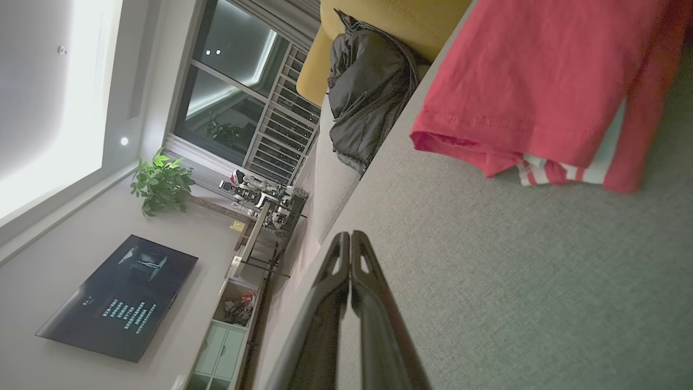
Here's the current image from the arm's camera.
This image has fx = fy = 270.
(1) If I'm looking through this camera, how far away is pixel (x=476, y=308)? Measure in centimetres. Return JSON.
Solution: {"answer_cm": 17.4}
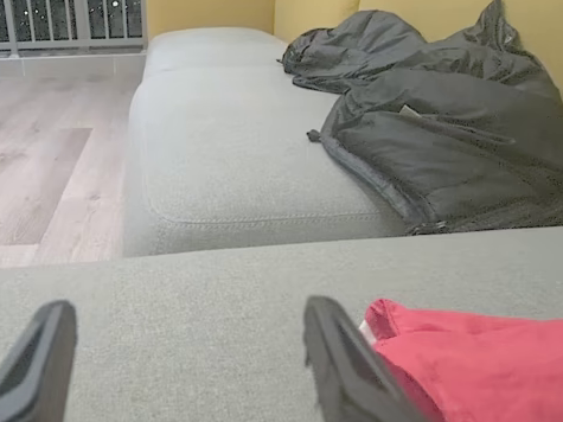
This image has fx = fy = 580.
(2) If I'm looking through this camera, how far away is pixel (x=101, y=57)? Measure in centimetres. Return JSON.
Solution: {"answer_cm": 376.5}
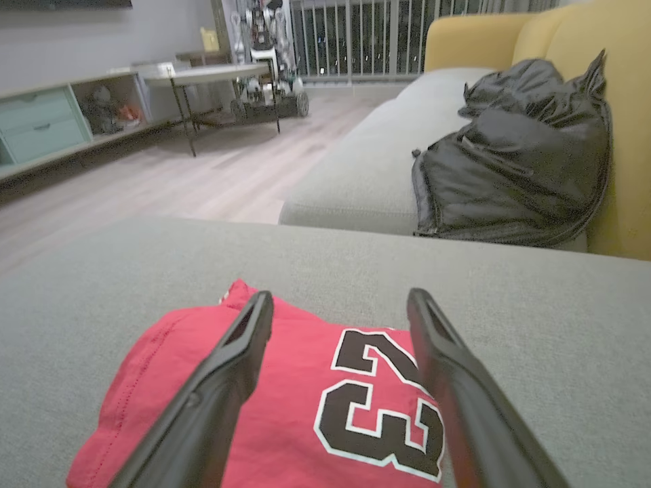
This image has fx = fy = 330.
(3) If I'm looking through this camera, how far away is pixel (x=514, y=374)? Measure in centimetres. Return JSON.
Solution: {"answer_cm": 24.2}
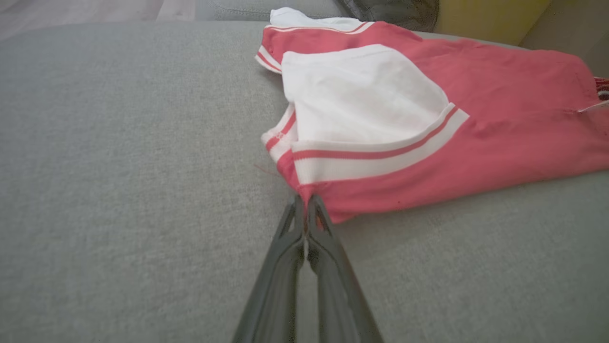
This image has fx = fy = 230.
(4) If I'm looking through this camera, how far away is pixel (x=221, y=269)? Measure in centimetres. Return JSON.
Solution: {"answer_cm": 11.0}
